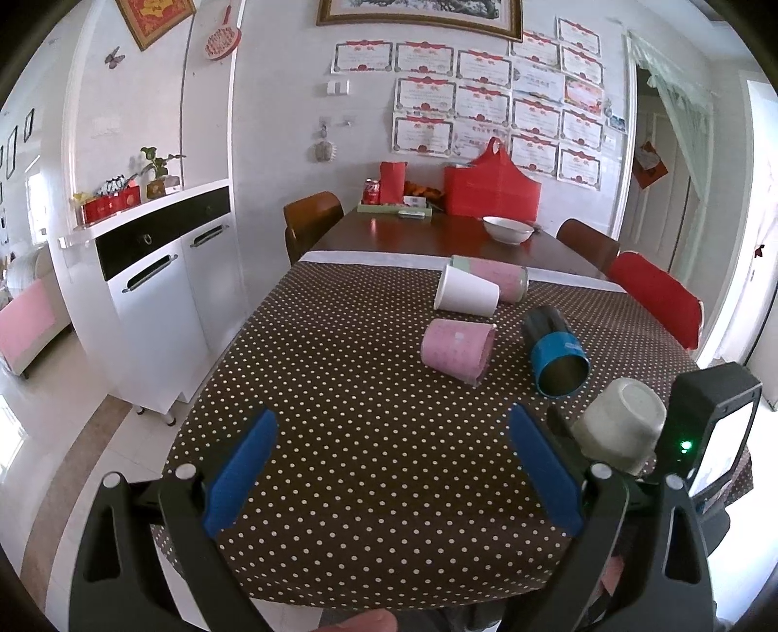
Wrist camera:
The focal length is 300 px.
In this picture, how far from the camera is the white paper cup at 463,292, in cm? Approx. 43.0 cm.
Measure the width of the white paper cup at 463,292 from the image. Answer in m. Approx. 0.059 m.
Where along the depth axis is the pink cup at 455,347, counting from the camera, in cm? Approx. 30.5 cm.
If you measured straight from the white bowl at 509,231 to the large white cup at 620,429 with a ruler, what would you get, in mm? Approx. 796 mm.
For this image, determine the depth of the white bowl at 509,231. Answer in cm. Approx. 83.3 cm.
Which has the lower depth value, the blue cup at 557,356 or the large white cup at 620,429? The large white cup.
